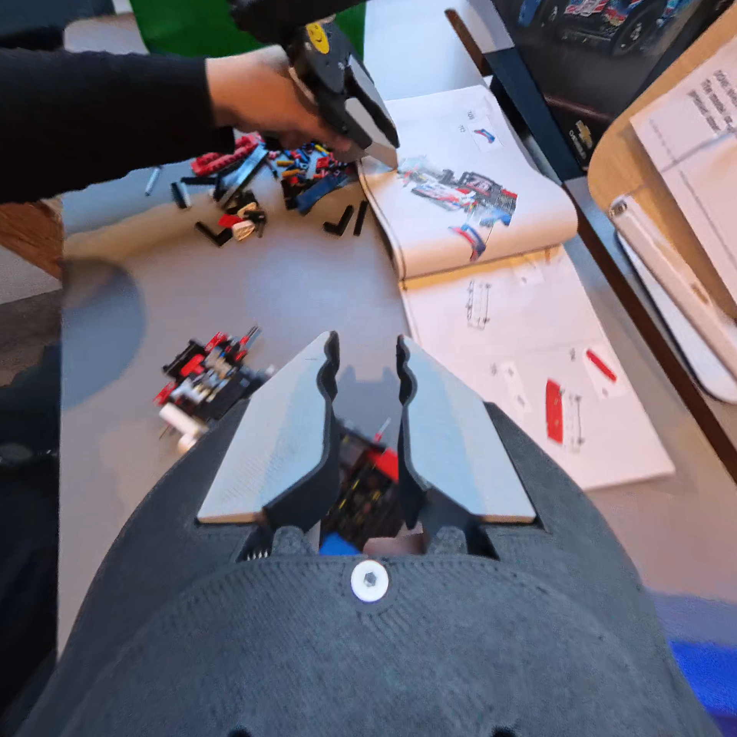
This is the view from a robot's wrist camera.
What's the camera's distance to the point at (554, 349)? 12.2 in or so.
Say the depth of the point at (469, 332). 12.5 in from the camera.
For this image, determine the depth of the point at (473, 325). It's roughly 12.6 in from the lens.
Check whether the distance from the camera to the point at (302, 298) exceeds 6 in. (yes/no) yes
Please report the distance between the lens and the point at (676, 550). The point at (676, 550) sits about 10.1 in away.
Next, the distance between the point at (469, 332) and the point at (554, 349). The distance is about 3.4 in.
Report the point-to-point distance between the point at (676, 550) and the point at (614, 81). Straight line: 18.1 in.
